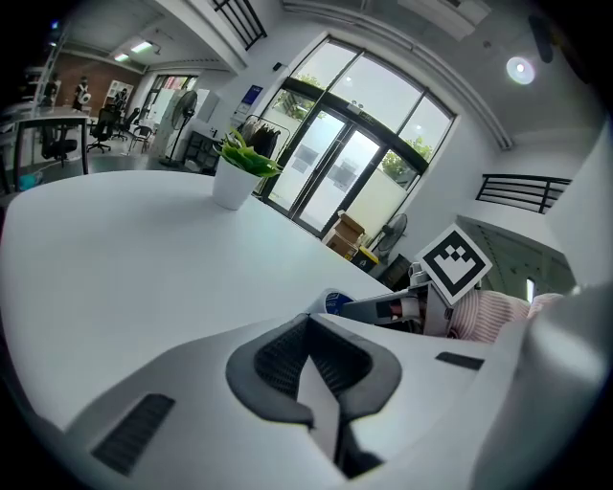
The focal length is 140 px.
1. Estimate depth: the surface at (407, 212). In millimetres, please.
Approx. 2476 millimetres.
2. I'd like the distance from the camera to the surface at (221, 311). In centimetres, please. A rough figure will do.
Approx. 14 centimetres.
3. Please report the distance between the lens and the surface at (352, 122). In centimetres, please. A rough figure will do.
Approx. 225 centimetres.
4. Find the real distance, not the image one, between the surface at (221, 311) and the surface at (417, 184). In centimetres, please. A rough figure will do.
Approx. 351 centimetres.
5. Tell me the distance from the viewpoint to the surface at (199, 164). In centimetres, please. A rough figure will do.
Approx. 237 centimetres.
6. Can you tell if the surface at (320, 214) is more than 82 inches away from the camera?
Yes.
